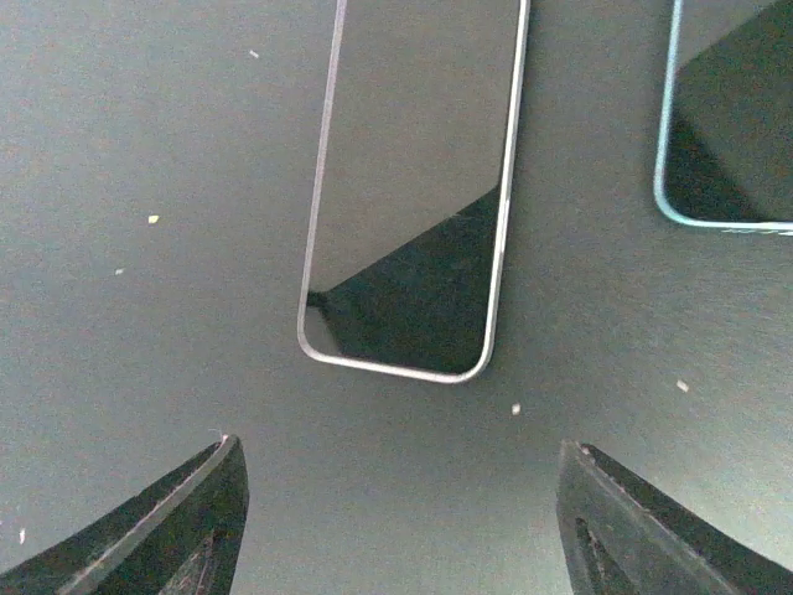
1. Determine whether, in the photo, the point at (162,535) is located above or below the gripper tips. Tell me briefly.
In the photo, the point at (162,535) is below the gripper tips.
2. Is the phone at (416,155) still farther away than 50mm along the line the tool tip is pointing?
yes
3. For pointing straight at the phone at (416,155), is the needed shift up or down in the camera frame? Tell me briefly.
Should be up.
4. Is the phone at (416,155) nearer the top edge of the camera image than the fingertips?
Yes.
